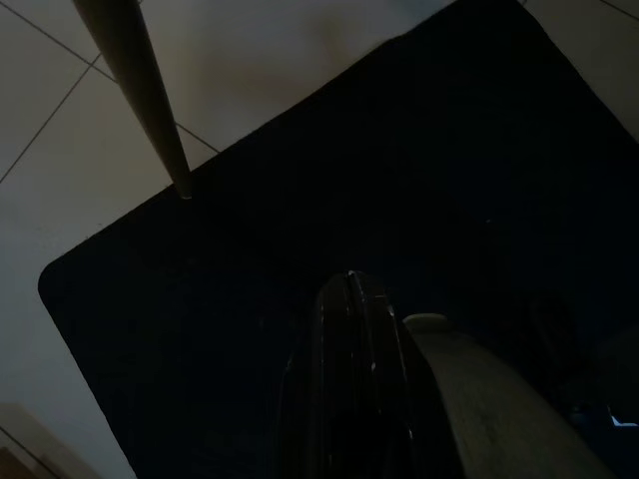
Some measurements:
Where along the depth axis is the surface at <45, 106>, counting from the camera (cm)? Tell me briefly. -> Around 77.5 centimetres.
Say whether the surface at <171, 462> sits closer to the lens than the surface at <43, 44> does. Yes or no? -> Yes
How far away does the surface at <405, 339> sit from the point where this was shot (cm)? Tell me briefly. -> Looks like 8.0 centimetres.
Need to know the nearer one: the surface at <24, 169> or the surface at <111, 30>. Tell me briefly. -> I'd say the surface at <111, 30>.
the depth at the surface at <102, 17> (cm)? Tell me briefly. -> Roughly 31.9 centimetres.
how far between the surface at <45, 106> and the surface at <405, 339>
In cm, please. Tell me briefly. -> They're about 92.6 centimetres apart.
